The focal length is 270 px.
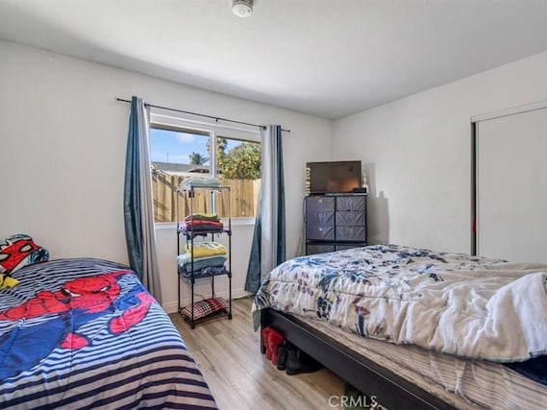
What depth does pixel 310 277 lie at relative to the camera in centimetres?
185

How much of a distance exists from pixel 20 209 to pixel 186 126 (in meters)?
1.69

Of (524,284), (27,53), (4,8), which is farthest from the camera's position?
(27,53)

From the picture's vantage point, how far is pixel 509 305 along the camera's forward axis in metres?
1.03

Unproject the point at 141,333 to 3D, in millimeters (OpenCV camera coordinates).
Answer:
(-581, 572, 1218)

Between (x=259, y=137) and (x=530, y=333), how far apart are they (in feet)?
10.8

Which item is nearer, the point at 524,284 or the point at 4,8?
the point at 524,284

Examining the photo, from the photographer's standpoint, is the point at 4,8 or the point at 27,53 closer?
the point at 4,8

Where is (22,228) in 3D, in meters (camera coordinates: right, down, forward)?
(-2.07, 0.19, 2.32)

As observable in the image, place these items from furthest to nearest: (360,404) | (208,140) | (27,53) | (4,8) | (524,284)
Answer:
(208,140) > (27,53) > (4,8) > (360,404) > (524,284)

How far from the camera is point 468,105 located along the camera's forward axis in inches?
108

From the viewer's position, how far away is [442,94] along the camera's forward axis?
2.95m

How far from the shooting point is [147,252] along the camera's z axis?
272 centimetres

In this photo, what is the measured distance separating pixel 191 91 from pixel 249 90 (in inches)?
26.1

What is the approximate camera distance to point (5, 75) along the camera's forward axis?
229 cm

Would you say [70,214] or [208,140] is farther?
[208,140]

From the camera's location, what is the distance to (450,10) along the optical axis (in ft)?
5.91

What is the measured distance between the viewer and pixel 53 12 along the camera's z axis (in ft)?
6.35

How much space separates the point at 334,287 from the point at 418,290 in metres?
0.48

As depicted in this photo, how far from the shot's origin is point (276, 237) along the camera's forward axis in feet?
11.7

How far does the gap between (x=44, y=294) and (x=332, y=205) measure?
2.91 meters

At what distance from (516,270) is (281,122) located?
10.1 ft

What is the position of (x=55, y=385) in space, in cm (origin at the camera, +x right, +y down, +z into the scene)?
(-72, 60, 92)
